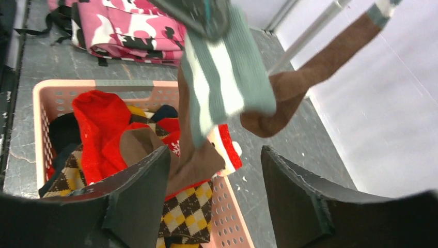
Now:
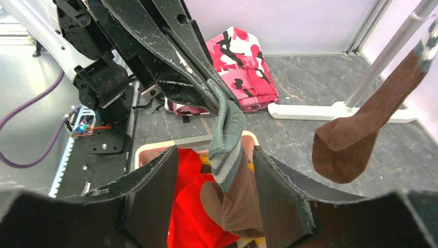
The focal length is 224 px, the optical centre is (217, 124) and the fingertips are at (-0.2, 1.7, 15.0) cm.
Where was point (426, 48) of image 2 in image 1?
[390, 5]
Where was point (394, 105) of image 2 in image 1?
[346, 58]
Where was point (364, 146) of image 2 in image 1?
[293, 103]
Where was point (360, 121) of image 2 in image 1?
[306, 74]
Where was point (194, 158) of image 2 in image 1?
[121, 106]
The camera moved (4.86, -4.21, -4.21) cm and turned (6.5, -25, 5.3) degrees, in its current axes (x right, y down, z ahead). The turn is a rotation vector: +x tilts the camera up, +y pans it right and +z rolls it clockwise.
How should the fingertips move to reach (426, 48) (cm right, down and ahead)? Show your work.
In image 1: (390, 5)
Lens distortion: small
Corrected for the turn = (390, 5) rotated by (-6.5, 25, -5.3) degrees = (594, -57)
Disparity in x = 594 - 426 = 168 px
Pixels from centre = 594 - 217 = 377 px
Depth = (focal length * move right - pixels from centre * move ahead) / disparity = (224 * 4.86 - 377 * (-4.21)) / 168 = (1088.64 - (-1587.17)) / 168 = 2675.81 / 168 = 15.9 cm
Right of the camera = (x - centre x) * depth / focal length = (426 - 217) * 15.9 / 224 = 14.8 cm
Down from the camera = (y - centre y) * depth / focal length = (48 - 124) * 15.9 / 224 = -5.4 cm
Offset = (right, down, depth) - fingertips = (14.8, -5.4, 15.9) - (-0.2, 1.7, 15.0) = (15.0, -7.1, 0.9) cm
Between the fingers? no
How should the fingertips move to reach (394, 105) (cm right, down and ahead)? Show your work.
In image 1: (346, 58)
Lens distortion: small
Corrected for the turn = (346, 58) rotated by (-6.5, 25, -5.3) degrees = (514, 38)
Disparity in x = 514 - 394 = 120 px
Pixels from centre = 514 - 217 = 297 px
Depth = (focal length * move right - pixels from centre * move ahead) / disparity = (224 * 4.86 - 297 * (-4.21)) / 120 = (1088.64 - (-1250.37)) / 120 = 2339.01 / 120 = 19.5 cm
Right of the camera ~ 15.6 cm
Down from the camera ~ -1.7 cm
Offset = (right, down, depth) - fingertips = (15.6, -1.7, 19.5) - (-0.2, 1.7, 15.0) = (15.8, -3.4, 4.5) cm
Between the fingers? no
